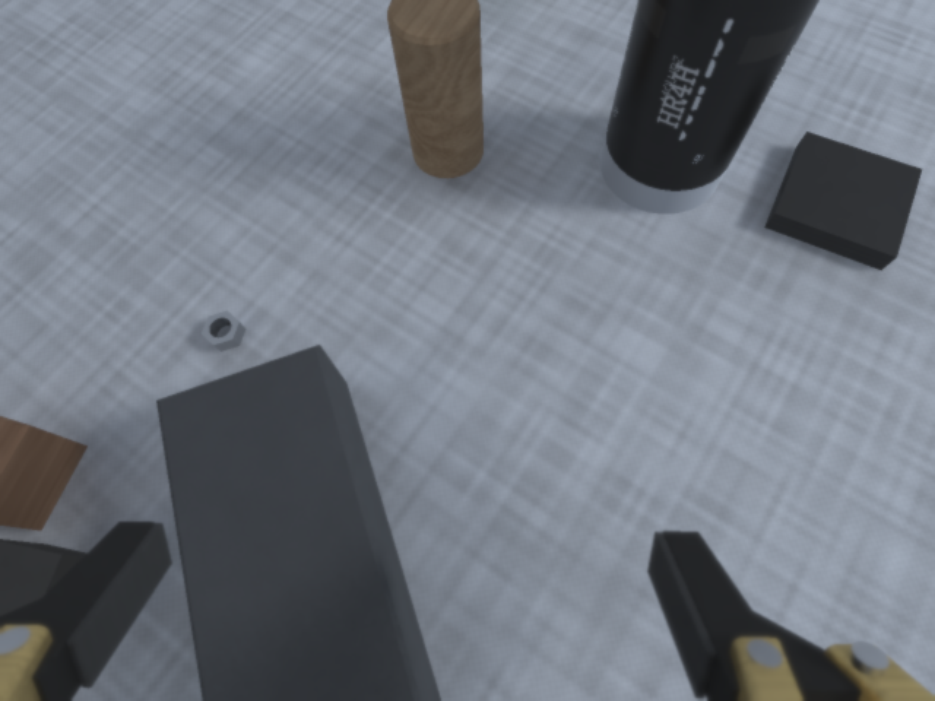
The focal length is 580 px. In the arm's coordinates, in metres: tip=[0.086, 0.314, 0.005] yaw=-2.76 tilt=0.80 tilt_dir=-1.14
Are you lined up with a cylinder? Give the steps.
Cylinder: at (440, 82)
Where the gripper would land, going straight down: (444, 565)
Offset right in the image ~ -0.002 m
Offset up in the image ~ 0.156 m
Image right, in the arm's axes = (cos(yaw), sin(yaw)) = (cos(-2.76), sin(-2.76)) = (-0.928, -0.372)
Image up, in the arm's axes = (-sin(yaw), cos(yaw)) = (0.372, -0.928)
Move = offset right * image right + offset up * image up = -0.002 * (-0.928, -0.372) + 0.156 * (0.372, -0.928) = (0.060, -0.144) m
Target = tip + move = (0.086, 0.314) + (0.060, -0.144) = (0.146, 0.170) m
Distance to move = sqrt(0.060**2 + (-0.144)**2) = 0.156 m
Lined up (within 0.02 m)? 0.156 >= 0.02, so no
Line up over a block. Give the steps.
Block: at (288, 541)
Where the gripper would land, going straight down: (444, 565)
Offset right in the image ~ -0.039 m
Offset up in the image ~ 0.004 m
Image right, in the arm's axes = (cos(yaw), sin(yaw)) = (cos(-2.76), sin(-2.76)) = (-0.928, -0.372)
Image up, in the arm's axes = (-sin(yaw), cos(yaw)) = (0.372, -0.928)
Move = offset right * image right + offset up * image up = -0.039 * (-0.928, -0.372) + 0.004 * (0.372, -0.928) = (0.038, 0.011) m
Target = tip + move = (0.086, 0.314) + (0.038, 0.011) = (0.124, 0.325) m
Distance to move = sqrt(0.038**2 + 0.011**2) = 0.040 m
Lined up before the move (within 0.02 m)? 0.040 >= 0.02, so no
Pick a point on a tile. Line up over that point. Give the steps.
Tile: at (845, 200)
Where the gripper would land, going straight down: (444, 565)
Offset right in the image ~ 0.154 m
Offset up in the image ~ 0.136 m
Image right, in the arm's axes = (cos(yaw), sin(yaw)) = (cos(-2.76), sin(-2.76)) = (-0.928, -0.372)
Image up, in the arm's axes = (-sin(yaw), cos(yaw)) = (0.372, -0.928)
Move = offset right * image right + offset up * image up = 0.154 * (-0.928, -0.372) + 0.136 * (0.372, -0.928) = (-0.092, -0.183) m
Target = tip + move = (0.086, 0.314) + (-0.092, -0.183) = (-0.006, 0.131) m
Distance to move = sqrt((-0.092)**2 + (-0.183)**2) = 0.205 m
Lined up before the move (within 0.02 m)? 0.205 >= 0.02, so no
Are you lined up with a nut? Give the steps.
Nut: at (218, 324)
Where the gripper would land, going straight down: (444, 565)
Offset right in the image ~ -0.091 m
Offset up in the image ~ 0.086 m
Image right, in the arm's axes = (cos(yaw), sin(yaw)) = (cos(-2.76), sin(-2.76)) = (-0.928, -0.372)
Image up, in the arm's axes = (-sin(yaw), cos(yaw)) = (0.372, -0.928)
Move = offset right * image right + offset up * image up = -0.091 * (-0.928, -0.372) + 0.086 * (0.372, -0.928) = (0.116, -0.046) m
Target = tip + move = (0.086, 0.314) + (0.116, -0.046) = (0.202, 0.268) m
Distance to move = sqrt(0.116**2 + (-0.046)**2) = 0.125 m
Lined up (within 0.02 m)? 0.125 >= 0.02, so no
